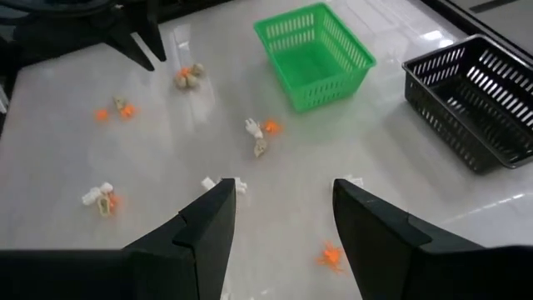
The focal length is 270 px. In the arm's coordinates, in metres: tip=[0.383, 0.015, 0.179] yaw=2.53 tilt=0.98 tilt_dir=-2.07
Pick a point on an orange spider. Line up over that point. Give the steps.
Orange spider: at (330, 258)
Spot straight below the gripper: (307, 276)
Gap right in the image ≈ 0.023 m
Gap up in the image ≈ 0.015 m
Image right, in the arm's axes = (cos(yaw), sin(yaw)) = (cos(2.53), sin(2.53)) = (-0.819, 0.574)
Image up, in the arm's axes = (-sin(yaw), cos(yaw)) = (-0.574, -0.819)
Move = gap right × image right + gap up × image up = 0.023 × (-0.819, 0.574) + 0.015 × (-0.574, -0.819) = (-0.027, 0.001) m
Goal = tip + move = (0.383, 0.015) + (-0.027, 0.001) = (0.356, 0.016) m
Length of the move = √((-0.027)² + 0.001²) = 0.027 m
Lined up to begin with (within 0.02 m)? 0.027 ≥ 0.02, so no
